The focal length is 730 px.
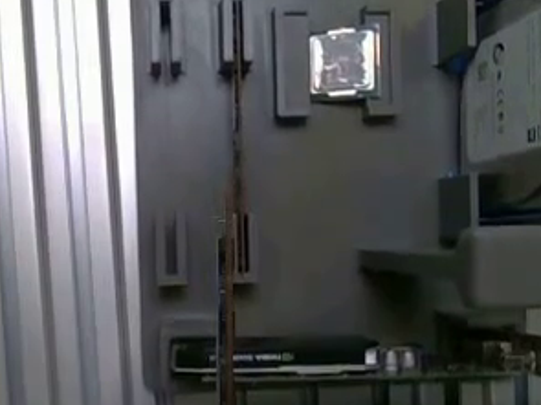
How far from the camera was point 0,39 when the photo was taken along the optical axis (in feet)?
1.229

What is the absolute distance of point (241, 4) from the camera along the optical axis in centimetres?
36.5

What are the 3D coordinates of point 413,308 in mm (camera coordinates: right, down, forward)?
(75, 57, 395)

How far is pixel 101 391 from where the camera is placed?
0.372m

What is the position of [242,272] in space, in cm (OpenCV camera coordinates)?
(-1.4, 3.5, 36.1)

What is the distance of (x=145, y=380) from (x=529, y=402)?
21.4 cm

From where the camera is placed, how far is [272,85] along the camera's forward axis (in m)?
0.386

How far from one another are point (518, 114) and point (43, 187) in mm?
233

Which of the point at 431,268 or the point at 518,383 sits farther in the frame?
the point at 518,383

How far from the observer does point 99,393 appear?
1.221ft

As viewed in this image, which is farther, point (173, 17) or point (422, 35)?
point (422, 35)

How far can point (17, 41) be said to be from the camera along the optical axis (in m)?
0.376

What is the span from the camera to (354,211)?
39.2 centimetres

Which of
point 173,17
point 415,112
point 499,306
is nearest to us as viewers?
point 499,306

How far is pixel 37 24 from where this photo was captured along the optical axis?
1.242ft

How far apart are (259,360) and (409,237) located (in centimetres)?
12.7

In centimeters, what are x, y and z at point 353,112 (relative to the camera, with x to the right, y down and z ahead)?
(4.2, -4.6, 39.4)

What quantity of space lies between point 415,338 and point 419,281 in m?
0.030

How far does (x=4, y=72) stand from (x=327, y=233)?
19.0cm

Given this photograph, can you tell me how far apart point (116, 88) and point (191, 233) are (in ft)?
0.283

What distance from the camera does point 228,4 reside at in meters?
0.373

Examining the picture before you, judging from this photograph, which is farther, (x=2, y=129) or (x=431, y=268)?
(x=2, y=129)

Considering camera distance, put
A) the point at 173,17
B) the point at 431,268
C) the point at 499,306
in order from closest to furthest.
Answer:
1. the point at 499,306
2. the point at 431,268
3. the point at 173,17
